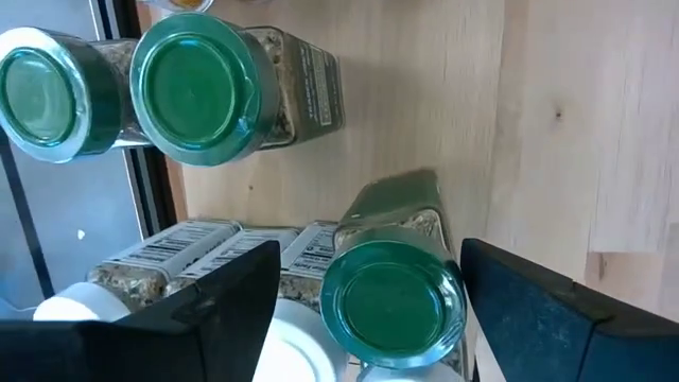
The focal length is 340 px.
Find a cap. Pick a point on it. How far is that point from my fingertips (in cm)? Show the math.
Where the fingertips would meet: at (373, 254), depth ≈ 11.0 cm
Cap: at (204, 83), depth ≈ 9.8 cm
Forward = object depth - fingertip depth = 9.8 - 11.0 = -1.2 cm
Right of the fingertips ≈ -5.0 cm
Down from the fingertips ≈ -5.1 cm
Total distance = √(forward² + right² + down²) = √((-1.2)² + (-5.0)² + (-5.1)²) = 7.2 cm
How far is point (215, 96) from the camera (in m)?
0.099
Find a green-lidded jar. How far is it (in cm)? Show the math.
Location: (62, 96)
Opposite edges: (63, 34), (63, 161)
Span in the image = 161 - 34 = 127 px
Actual span ≈ 4.2 cm
Depth = focal length × actual span / span in the image = 340 × 4.2 / 127 = 11.2 cm
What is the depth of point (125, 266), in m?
0.164
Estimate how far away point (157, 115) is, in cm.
10.3
